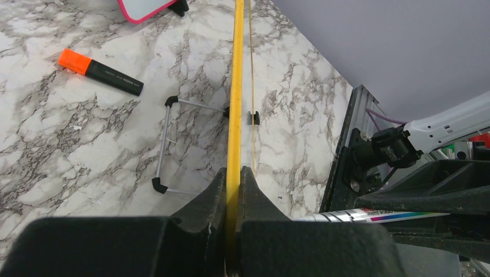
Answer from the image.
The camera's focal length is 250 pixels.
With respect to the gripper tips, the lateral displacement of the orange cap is 220 mm left.
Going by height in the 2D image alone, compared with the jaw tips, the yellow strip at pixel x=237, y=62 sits higher.
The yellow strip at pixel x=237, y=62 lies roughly 66 mm from the fingertips.
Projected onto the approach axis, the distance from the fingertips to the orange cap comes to 212 mm.
